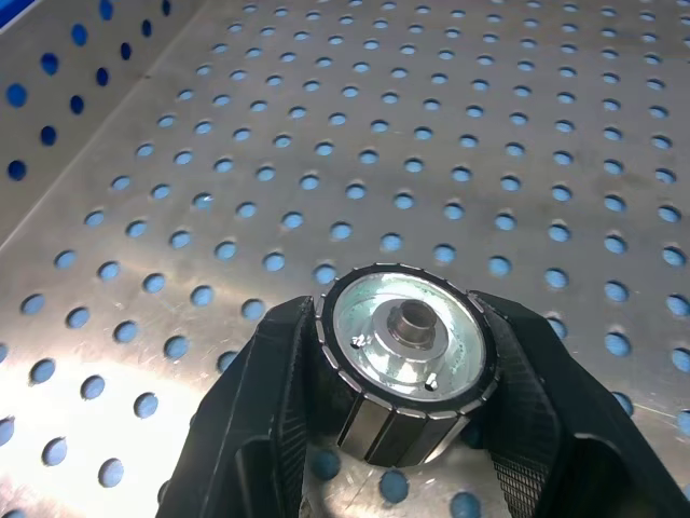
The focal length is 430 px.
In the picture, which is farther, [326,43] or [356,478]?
[326,43]

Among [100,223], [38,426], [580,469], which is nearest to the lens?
[580,469]

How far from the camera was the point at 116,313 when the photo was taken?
122 mm

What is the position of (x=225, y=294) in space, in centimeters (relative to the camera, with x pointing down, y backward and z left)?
(1.0, -12.6, 3.3)

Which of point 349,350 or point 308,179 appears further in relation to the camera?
point 308,179

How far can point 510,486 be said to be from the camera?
0.075 metres

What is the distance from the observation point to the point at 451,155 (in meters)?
0.155

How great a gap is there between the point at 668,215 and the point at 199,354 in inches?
6.08

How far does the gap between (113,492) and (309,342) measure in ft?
0.200

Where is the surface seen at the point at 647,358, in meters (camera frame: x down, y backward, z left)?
(0.026, -0.114, -0.083)

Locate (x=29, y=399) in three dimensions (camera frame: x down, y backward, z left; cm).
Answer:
(3.6, -10.9, 8.0)

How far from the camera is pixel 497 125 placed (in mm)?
164

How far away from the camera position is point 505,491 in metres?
0.078

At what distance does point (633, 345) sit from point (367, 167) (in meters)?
0.098

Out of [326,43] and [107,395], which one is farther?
[326,43]

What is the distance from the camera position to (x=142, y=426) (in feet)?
0.347

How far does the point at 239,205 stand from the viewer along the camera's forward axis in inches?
5.69

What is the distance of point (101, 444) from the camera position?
0.340ft

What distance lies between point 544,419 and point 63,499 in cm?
10.5

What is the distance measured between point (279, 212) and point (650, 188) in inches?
5.03

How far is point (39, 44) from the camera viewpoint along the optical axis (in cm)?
13.7

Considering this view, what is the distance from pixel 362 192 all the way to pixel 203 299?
0.208 feet

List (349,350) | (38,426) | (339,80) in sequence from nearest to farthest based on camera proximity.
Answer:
(349,350)
(38,426)
(339,80)
